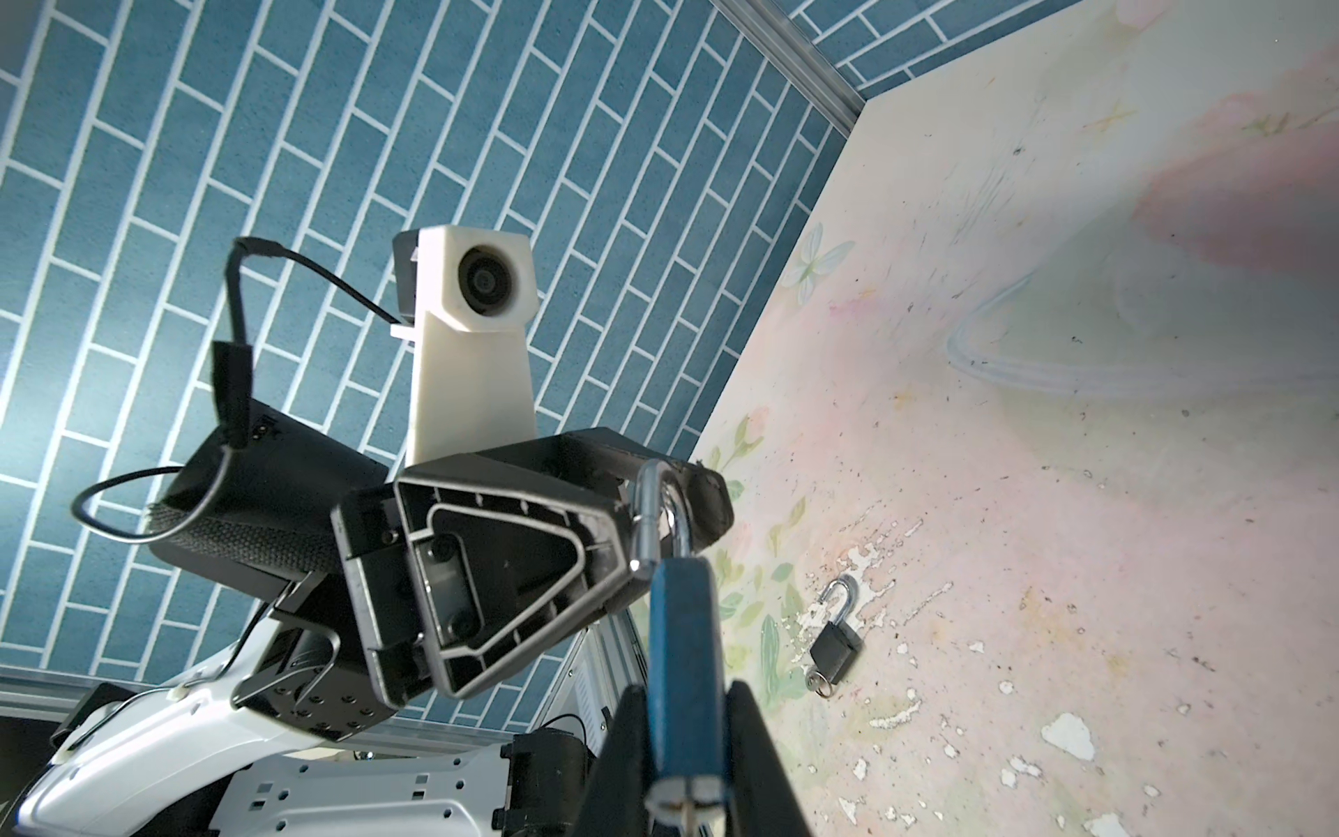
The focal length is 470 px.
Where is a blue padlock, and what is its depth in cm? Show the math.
Position in the image: (681, 630)
Endpoints: (650, 648), (720, 645)
Size in the image = √((720 - 650)² + (648 - 645)²) = 70 px
Physical size ≈ 1.2 cm
Depth = focal length × physical size / size in the image = 470 × 1.2 / 70 = 8.1 cm
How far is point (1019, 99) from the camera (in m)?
0.400
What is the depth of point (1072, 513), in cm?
26.4
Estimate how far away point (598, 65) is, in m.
0.543
